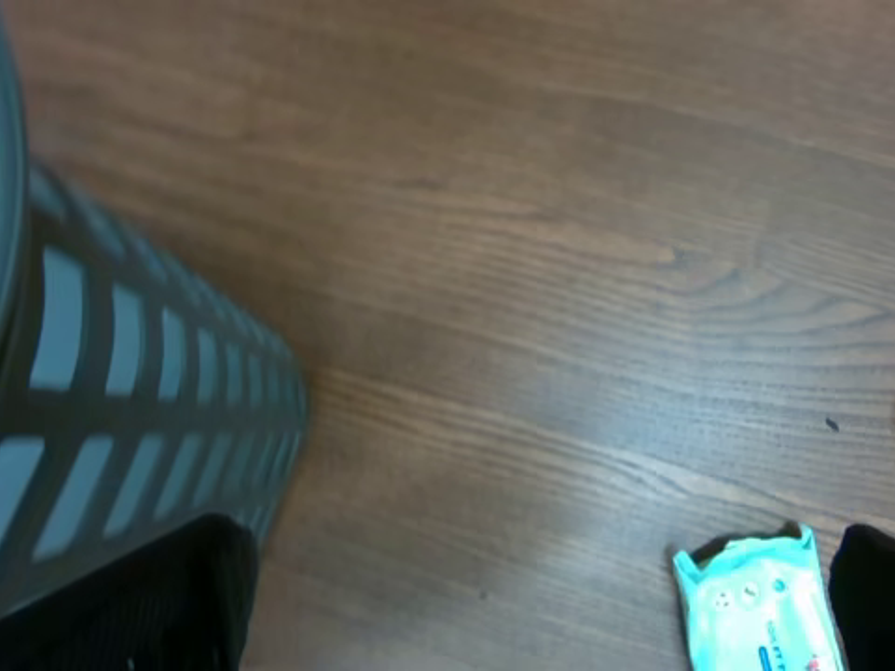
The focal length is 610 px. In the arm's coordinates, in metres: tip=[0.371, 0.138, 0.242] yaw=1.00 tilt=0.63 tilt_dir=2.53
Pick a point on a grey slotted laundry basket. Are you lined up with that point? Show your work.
Grey slotted laundry basket: at (123, 390)
Going straight down, the gripper lands at: (522, 473)
Offset right in the image ~ -0.091 m
Offset up in the image ~ 0.027 m
Image right, in the arm's axes = (cos(yaw), sin(yaw)) = (cos(1.00), sin(1.00)) = (0.540, 0.841)
Image up, in the arm's axes = (-sin(yaw), cos(yaw)) = (-0.841, 0.540)
Move = offset right * image right + offset up * image up = -0.091 * (0.540, 0.841) + 0.027 * (-0.841, 0.540) = (-0.072, -0.062) m
Goal = tip + move = (0.371, 0.138) + (-0.072, -0.062) = (0.299, 0.076) m
Length of the move = sqrt((-0.072)**2 + (-0.062)**2) = 0.095 m
Lined up (within 0.02 m)? 0.095 >= 0.02, so no
